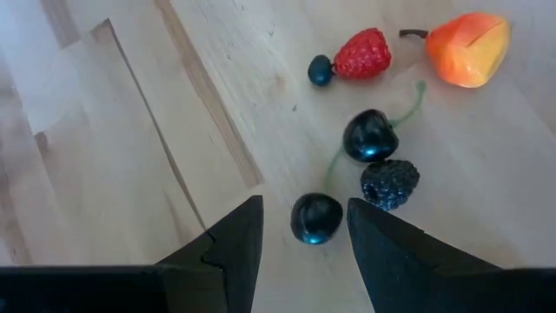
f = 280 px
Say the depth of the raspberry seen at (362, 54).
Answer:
5.3 inches
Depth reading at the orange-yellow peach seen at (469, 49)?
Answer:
4.7 inches
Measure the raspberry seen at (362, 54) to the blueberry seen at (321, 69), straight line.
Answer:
0.9 inches
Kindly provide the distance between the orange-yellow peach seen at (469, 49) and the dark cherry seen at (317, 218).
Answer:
3.9 inches
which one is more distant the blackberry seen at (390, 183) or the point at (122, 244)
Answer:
the point at (122, 244)
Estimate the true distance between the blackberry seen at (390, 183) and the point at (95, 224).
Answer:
6.9 inches
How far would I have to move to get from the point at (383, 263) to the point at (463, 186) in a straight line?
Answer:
3.3 inches
